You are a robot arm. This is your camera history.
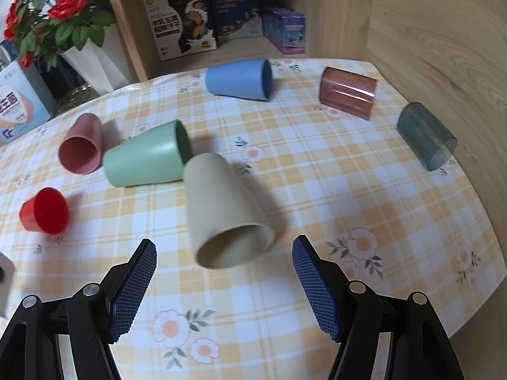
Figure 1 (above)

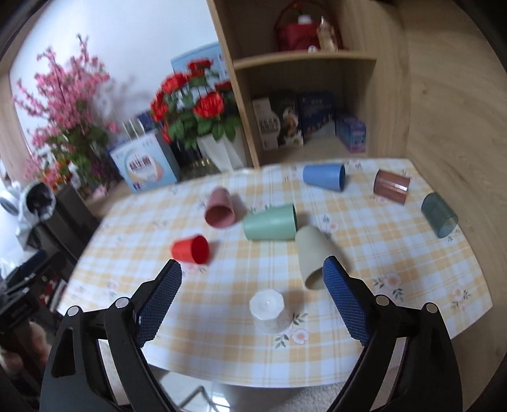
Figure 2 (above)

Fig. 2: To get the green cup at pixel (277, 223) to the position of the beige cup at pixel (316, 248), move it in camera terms 2.2 in right, 1.4 in down and 2.8 in back.
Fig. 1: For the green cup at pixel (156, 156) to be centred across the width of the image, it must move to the right.
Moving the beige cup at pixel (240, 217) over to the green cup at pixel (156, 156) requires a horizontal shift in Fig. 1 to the left.
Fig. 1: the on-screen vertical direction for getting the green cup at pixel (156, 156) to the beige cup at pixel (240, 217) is down
